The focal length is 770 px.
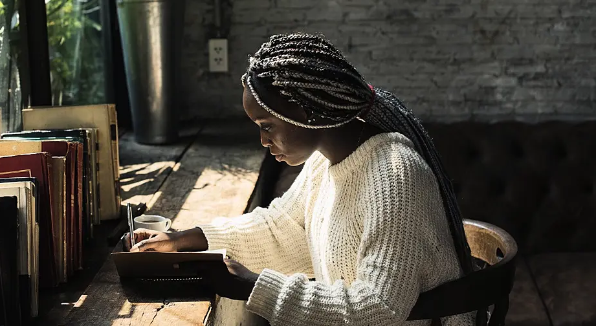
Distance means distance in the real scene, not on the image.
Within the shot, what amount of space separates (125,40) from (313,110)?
5.37ft

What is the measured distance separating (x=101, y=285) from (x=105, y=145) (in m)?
0.55

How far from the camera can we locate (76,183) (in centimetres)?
184

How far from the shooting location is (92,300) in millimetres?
1599

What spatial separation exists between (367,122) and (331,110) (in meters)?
0.13

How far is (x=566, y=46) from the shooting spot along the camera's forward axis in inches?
138

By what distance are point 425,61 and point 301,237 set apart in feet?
6.15

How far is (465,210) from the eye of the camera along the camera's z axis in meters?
2.98

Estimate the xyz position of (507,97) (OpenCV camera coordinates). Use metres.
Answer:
(0.97, -0.30, 3.57)

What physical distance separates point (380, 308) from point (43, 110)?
1.16 metres

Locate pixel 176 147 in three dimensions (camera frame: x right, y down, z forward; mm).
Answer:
(-487, -61, 3089)

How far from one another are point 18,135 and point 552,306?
182 centimetres

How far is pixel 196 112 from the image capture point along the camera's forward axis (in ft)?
11.9

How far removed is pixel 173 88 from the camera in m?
3.06

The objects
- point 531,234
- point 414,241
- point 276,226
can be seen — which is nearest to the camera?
point 414,241

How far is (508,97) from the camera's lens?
357 centimetres

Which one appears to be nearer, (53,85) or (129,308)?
(129,308)

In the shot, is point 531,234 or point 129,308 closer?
point 129,308

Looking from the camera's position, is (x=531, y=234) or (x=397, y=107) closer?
(x=397, y=107)

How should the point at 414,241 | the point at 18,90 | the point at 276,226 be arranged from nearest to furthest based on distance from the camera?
the point at 414,241 → the point at 276,226 → the point at 18,90

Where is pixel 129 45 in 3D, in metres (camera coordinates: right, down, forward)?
(-0.65, -0.45, 2.96)

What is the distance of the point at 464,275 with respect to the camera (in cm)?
149

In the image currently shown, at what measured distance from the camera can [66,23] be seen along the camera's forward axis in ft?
9.45
